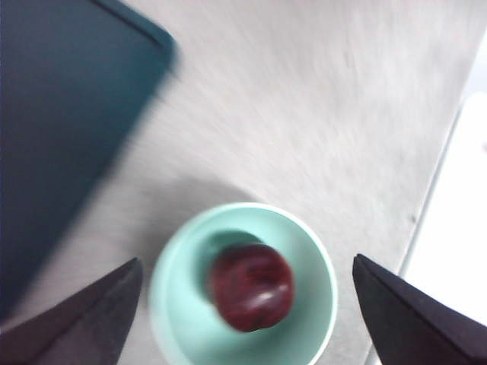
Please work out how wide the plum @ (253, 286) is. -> approx. 5.6 cm
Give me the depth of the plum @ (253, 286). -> approx. 22.5 cm
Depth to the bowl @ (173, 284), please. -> approx. 24.3 cm
